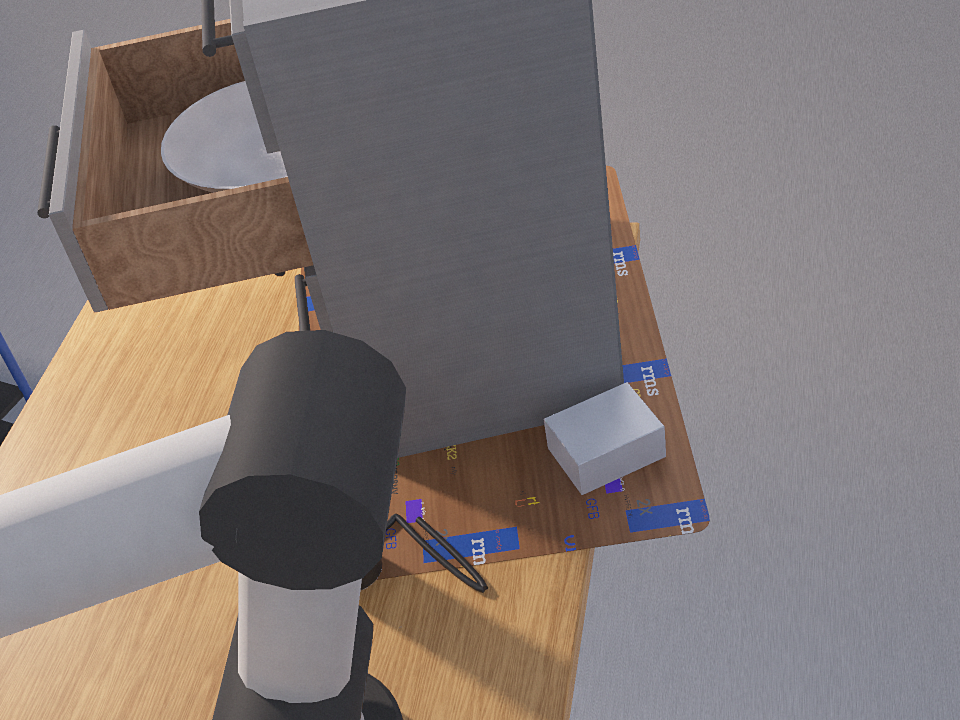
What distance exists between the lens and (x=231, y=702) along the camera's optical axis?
89.4 cm

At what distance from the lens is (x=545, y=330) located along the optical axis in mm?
1168

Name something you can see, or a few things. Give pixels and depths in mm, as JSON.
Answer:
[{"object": "box", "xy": [605, 438], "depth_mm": 1169}]

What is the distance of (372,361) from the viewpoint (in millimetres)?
768

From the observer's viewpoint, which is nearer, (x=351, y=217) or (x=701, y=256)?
(x=351, y=217)

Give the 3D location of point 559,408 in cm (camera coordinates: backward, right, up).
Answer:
(-123.9, 7.7, -4.7)

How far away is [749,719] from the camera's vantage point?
1934 millimetres

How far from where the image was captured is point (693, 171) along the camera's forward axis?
294.8 cm

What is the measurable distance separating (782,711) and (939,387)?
0.76m

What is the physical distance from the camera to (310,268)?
1103 millimetres

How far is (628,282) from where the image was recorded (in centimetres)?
138.7

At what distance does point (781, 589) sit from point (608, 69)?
65.98 inches

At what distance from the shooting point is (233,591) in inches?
45.51

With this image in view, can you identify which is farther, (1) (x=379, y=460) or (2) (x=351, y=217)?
(2) (x=351, y=217)

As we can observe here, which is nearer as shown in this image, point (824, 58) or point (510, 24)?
point (510, 24)

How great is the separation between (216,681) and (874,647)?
1.25 meters

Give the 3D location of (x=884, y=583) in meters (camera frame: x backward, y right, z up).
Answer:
(-2.075, 0.659, -0.364)

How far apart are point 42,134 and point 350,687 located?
2.91 metres
